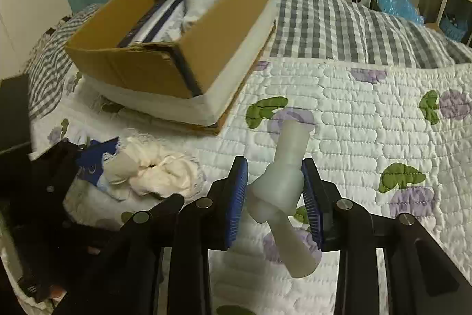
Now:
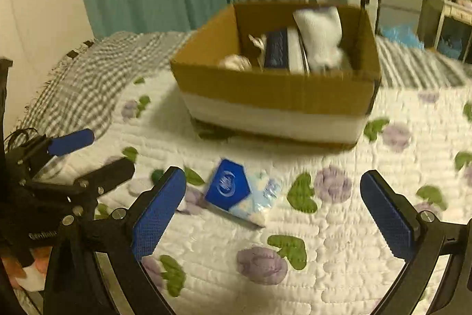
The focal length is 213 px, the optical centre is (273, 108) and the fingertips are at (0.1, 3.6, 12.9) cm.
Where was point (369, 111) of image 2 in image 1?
[198, 89]
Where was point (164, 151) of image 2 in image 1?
[80, 122]
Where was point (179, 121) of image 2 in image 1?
[93, 95]
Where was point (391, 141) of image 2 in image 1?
[281, 131]
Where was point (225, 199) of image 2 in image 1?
[91, 176]
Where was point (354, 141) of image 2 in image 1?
[209, 126]
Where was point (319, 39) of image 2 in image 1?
out of view
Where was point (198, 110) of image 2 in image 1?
[95, 86]
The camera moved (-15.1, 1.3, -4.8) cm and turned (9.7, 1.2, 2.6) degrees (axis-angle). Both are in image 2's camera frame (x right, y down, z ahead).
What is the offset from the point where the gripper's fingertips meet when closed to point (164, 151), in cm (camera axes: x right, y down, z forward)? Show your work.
Same point in image 1: (80, 122)
Lens distortion: too large to triangulate
Depth by eye ≈ 25.7 cm
Right of the camera ≈ -14.7 cm
Down from the camera ≈ 5.9 cm
Offset = (right, down, depth) − fingertips = (-14.7, 5.9, 25.7) − (0.1, 3.6, 12.9) = (-14.8, 2.3, 12.8) cm
Between the fingers? no
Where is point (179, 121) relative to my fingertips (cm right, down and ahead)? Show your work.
Same point in image 1: (93, 95)
Lens distortion: too large to triangulate
Depth by eye ≈ 28.6 cm
Right of the camera ≈ -13.6 cm
Down from the camera ≈ 2.0 cm
Offset = (right, down, depth) − fingertips = (-13.6, 2.0, 28.6) − (0.1, 3.6, 12.9) = (-13.7, -1.6, 15.7) cm
Between the fingers? no
